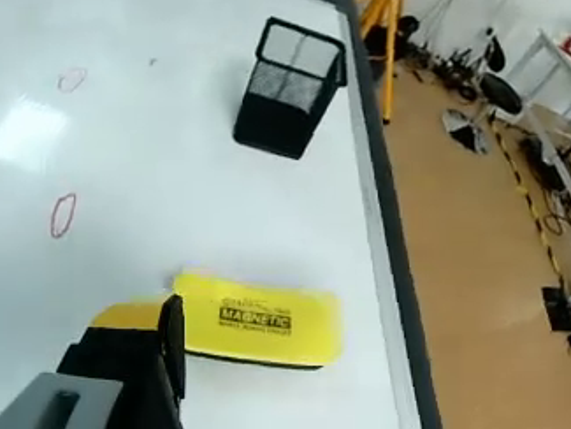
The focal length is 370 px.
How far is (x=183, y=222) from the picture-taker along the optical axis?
11.09 inches

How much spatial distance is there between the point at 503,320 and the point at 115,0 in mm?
1566

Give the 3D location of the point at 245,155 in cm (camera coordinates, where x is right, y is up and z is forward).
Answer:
(-3.8, 5.2, 33.9)

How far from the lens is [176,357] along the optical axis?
105 mm

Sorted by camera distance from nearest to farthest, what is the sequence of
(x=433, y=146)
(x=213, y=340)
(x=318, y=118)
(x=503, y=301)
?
(x=213, y=340) < (x=318, y=118) < (x=503, y=301) < (x=433, y=146)

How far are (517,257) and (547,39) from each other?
136.6cm

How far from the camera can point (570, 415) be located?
104.1cm

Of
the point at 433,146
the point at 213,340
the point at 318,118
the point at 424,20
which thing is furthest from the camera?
the point at 424,20

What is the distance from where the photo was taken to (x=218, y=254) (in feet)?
0.908

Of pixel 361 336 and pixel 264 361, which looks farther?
pixel 361 336

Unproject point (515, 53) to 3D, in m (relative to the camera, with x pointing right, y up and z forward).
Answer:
(1.793, 1.256, 2.313)

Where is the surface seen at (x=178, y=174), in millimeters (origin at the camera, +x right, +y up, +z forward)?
(-91, 29, 303)

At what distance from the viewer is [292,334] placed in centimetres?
23.1

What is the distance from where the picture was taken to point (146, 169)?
29.6 cm

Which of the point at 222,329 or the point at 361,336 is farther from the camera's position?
the point at 361,336

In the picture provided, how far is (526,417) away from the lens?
1023 mm

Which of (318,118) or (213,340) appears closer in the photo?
(213,340)

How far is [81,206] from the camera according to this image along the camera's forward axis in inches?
10.16

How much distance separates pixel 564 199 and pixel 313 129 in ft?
7.946

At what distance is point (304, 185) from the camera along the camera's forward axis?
13.44 inches

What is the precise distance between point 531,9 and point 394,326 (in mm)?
2882

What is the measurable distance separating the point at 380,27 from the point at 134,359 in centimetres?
208.5

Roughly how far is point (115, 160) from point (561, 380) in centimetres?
169.8
